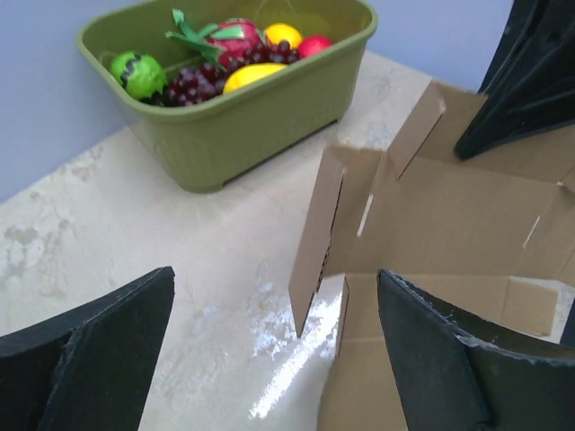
Now determine: the surface at (173, 231) or the surface at (358, 153), which is farther from the camera? Format: JSON
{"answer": "surface at (173, 231)"}
How far away from the viewer does the surface at (46, 68) sit (centimetres)? A rough figure will do. Format: JSON
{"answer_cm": 47}
Camera-to-surface at (155, 162) range (centimetres)? A rough figure will do. Format: JSON
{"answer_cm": 55}
